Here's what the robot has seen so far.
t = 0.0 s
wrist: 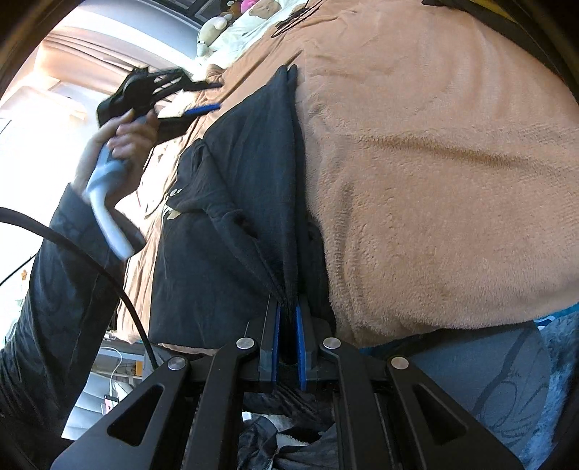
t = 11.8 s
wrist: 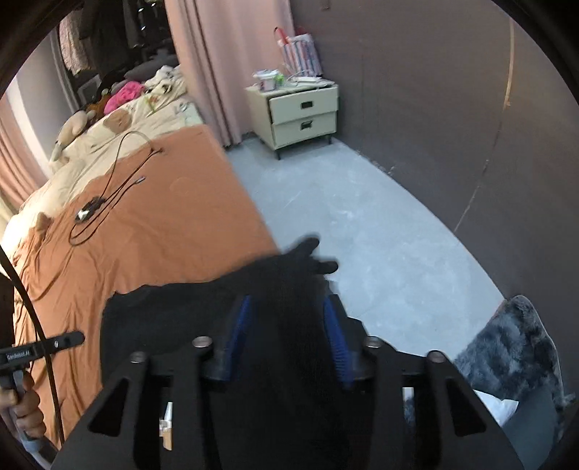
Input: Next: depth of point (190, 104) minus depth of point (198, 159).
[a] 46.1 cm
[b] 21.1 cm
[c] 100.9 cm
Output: a
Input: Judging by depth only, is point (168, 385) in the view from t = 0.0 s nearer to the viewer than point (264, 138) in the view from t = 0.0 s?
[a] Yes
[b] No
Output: a
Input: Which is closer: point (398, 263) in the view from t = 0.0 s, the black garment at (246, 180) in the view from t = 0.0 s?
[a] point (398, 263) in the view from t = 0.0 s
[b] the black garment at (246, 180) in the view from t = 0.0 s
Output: a
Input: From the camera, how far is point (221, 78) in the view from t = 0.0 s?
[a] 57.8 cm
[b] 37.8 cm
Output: a
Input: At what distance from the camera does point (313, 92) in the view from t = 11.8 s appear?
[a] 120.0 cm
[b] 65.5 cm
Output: a
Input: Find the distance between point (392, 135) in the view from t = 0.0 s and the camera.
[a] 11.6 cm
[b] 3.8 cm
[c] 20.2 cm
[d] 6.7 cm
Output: a
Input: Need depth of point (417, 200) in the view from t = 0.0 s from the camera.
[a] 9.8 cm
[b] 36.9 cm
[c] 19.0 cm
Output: a
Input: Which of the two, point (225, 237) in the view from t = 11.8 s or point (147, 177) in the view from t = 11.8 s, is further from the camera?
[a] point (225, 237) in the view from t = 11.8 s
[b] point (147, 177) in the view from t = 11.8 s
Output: b
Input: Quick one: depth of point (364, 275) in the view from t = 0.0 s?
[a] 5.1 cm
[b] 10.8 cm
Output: b
